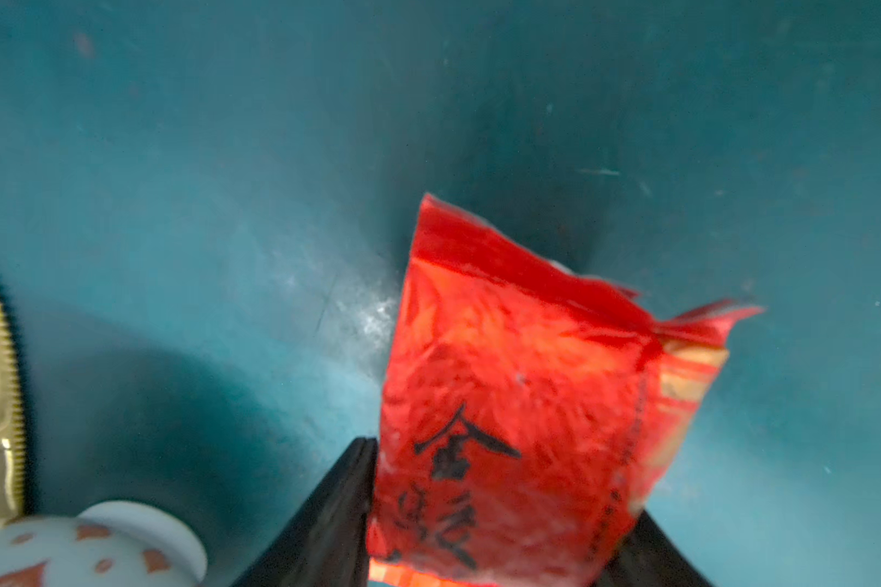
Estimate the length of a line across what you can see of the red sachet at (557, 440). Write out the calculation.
True size ≈ 5.1 cm
Edge pixels: (384, 382), (662, 476)
Size in the image = √((662 − 384)² + (476 − 382)²) = 293 px
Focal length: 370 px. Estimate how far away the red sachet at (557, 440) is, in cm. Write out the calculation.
Depth = focal length × true size / size in the image = 370 × 5.1 / 293 = 6.4 cm
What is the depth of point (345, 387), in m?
0.11
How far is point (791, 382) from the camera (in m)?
0.10
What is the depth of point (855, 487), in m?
0.12
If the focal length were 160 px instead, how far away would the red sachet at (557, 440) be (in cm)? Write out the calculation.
Depth = focal length × true size / size in the image = 160 × 5.1 / 293 = 2.8 cm
